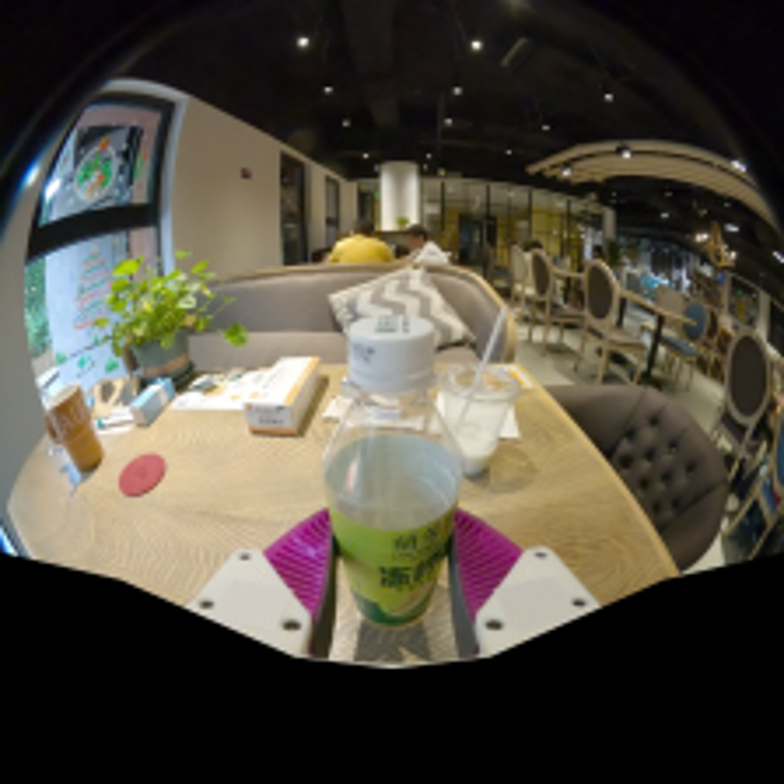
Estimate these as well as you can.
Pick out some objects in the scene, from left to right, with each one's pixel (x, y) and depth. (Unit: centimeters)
1. small blue box: [152, 400], 41.7 cm
2. gray sofa: [285, 313], 145.0 cm
3. white tissue box: [288, 386], 41.7 cm
4. gray zigzag pillow: [404, 292], 124.4 cm
5. clear plastic cup: [474, 414], 29.5 cm
6. wooden dining chair: [523, 288], 311.3 cm
7. wooden dining chair: [544, 306], 269.7 cm
8. wooden dining chair: [603, 295], 174.5 cm

